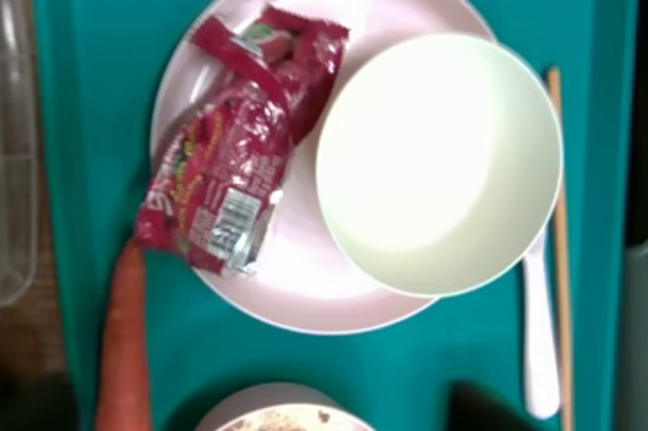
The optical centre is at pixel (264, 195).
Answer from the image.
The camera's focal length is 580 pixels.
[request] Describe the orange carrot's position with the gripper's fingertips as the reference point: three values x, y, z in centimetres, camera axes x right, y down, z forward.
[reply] -6.5, 8.0, 18.2
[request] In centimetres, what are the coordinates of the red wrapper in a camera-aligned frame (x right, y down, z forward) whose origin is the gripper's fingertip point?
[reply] -2.7, -2.5, 17.2
